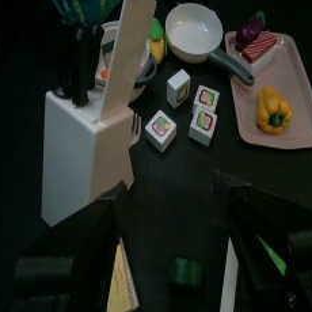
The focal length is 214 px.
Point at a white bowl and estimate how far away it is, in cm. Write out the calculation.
Pixel: (193, 30)
Endpoints: (166, 33), (223, 33)
Size in the image = 223 - 166 = 57 px
Real size ~ 11.6 cm
Distance from the camera = focal length * real size / size in the image = 214 * 11.6 / 57 = 43.6 cm
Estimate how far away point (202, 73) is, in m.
0.41
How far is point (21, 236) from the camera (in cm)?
28.2
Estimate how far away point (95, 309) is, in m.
0.10
